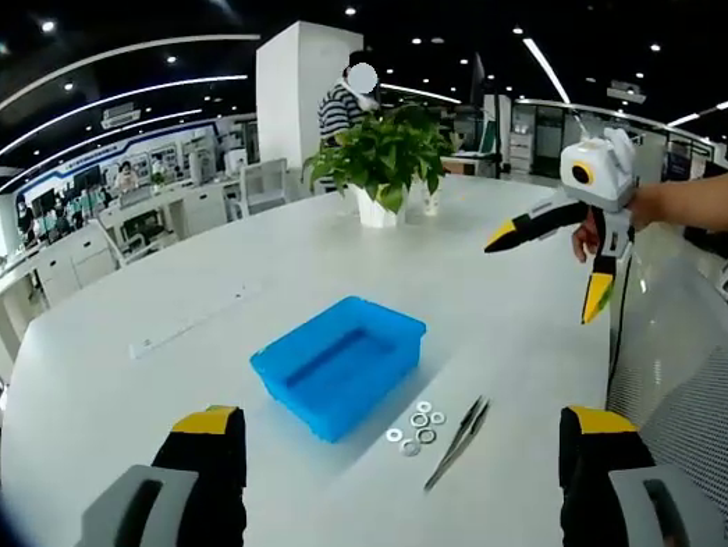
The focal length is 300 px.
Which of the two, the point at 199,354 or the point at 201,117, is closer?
the point at 199,354

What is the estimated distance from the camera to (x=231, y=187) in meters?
2.665

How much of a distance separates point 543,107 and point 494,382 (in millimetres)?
6485

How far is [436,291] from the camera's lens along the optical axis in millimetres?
487

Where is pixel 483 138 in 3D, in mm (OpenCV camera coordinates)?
(809, -955, 1775)

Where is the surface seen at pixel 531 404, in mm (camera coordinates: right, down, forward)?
(175, 141, 255)

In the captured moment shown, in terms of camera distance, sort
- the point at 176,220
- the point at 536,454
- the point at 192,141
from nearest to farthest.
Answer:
the point at 536,454
the point at 176,220
the point at 192,141

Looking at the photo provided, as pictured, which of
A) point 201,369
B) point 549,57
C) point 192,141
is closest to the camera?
point 201,369

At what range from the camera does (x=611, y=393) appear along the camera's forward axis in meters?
0.247

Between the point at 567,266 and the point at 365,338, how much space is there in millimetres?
475

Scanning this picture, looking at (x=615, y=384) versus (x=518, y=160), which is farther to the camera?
(x=518, y=160)

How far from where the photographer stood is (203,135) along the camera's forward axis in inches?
190.25

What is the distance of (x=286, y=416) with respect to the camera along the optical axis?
280 mm

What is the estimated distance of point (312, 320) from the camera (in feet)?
1.141

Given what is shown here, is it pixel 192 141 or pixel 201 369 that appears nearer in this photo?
pixel 201 369

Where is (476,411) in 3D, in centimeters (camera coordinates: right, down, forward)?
(11.3, 14.3, 26.2)

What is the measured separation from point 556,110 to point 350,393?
658.6 cm

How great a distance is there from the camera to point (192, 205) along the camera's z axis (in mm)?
2275

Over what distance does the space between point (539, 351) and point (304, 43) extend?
12.337ft

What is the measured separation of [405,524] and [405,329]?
0.218m

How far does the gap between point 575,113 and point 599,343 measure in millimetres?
6347

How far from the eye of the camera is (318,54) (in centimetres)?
279.4

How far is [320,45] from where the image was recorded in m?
2.759
